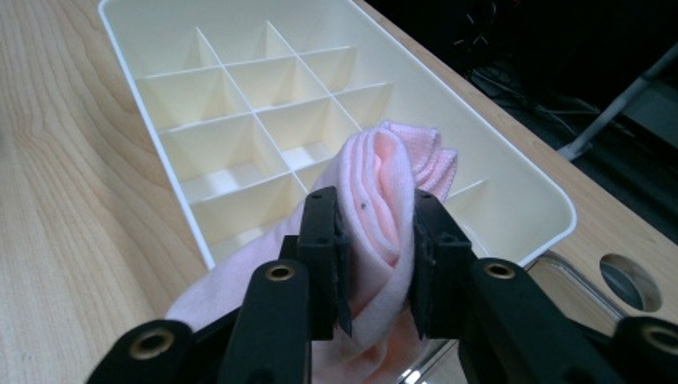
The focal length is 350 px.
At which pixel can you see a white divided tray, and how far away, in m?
(151,24), 0.258 m

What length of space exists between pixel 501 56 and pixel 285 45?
66.76 inches

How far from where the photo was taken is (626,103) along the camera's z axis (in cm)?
123.3

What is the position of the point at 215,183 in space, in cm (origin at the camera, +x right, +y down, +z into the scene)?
(-9.0, -0.6, 25.3)

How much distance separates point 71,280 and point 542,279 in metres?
0.310

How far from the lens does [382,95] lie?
11.49 inches

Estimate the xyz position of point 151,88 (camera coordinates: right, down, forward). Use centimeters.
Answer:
(-13.2, -7.2, 24.3)

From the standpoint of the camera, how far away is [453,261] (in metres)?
0.071

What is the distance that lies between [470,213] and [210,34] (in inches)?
10.13

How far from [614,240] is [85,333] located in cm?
39.5

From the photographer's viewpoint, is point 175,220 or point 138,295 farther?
point 175,220

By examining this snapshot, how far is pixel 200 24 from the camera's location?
0.281m

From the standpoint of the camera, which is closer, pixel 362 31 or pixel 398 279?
pixel 398 279

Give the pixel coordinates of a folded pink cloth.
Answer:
(384, 183)

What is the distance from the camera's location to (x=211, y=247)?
22.0 cm

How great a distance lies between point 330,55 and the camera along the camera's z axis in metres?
0.304

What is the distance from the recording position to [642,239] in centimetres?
31.0

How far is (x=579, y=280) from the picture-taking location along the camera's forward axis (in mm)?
264

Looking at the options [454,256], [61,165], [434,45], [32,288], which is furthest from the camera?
[434,45]
